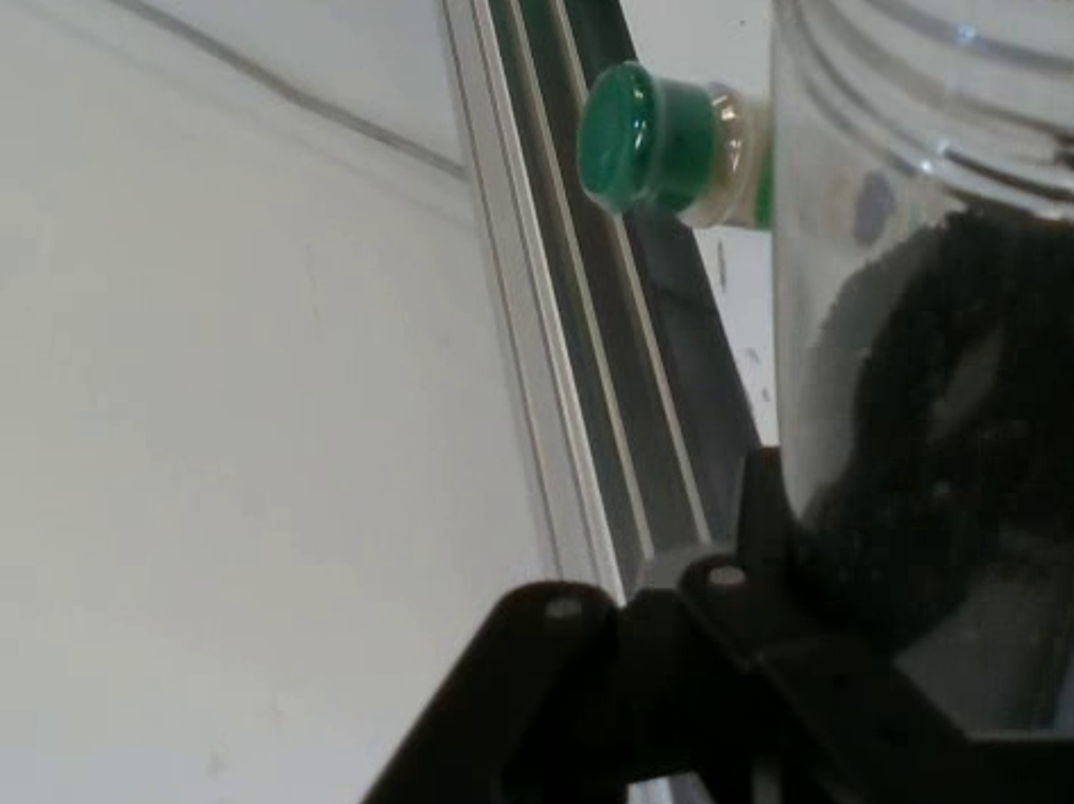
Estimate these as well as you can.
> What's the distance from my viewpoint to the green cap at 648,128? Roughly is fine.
13 in
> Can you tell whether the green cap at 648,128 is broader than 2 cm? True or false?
true
